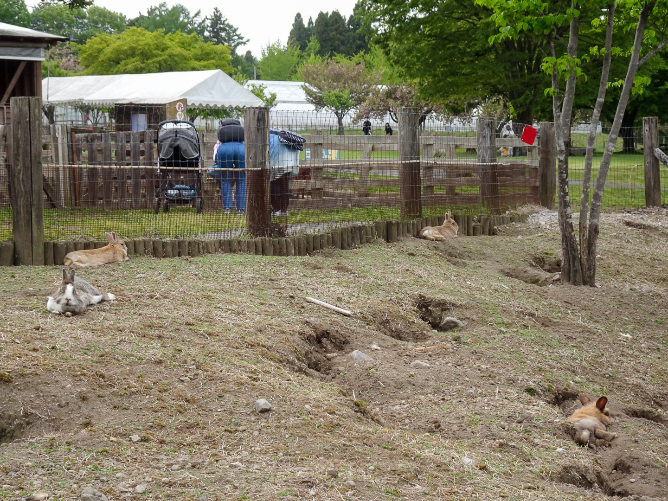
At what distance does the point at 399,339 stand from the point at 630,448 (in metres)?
2.59

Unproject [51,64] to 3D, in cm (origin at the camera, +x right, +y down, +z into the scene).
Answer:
(-2355, -1547, 5606)

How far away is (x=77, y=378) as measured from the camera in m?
4.39

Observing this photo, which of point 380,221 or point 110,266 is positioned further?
point 380,221

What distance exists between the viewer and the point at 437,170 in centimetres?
1150

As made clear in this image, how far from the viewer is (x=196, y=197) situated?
9922mm

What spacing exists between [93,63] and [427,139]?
40744 mm

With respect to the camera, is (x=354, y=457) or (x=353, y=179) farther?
(x=353, y=179)

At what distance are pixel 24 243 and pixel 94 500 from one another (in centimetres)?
552

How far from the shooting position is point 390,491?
3.45 meters

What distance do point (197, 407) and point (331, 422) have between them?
858 millimetres

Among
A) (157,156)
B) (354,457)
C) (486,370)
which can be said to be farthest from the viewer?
(157,156)

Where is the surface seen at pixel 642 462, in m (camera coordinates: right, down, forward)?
(2.01, 1.38, 4.38)

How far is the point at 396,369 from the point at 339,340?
2.74 feet

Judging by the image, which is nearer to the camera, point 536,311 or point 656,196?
point 536,311

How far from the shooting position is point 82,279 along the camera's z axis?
6.49 meters

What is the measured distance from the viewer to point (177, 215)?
9312mm

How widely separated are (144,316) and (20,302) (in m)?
1.19

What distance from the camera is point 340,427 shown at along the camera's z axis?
417 cm

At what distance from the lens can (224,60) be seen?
49969 millimetres

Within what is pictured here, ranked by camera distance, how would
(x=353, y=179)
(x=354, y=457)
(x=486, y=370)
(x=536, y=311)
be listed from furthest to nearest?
(x=353, y=179)
(x=536, y=311)
(x=486, y=370)
(x=354, y=457)

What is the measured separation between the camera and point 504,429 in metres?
4.61

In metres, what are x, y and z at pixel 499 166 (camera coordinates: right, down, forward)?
(3.16, -1.61, 12.86)
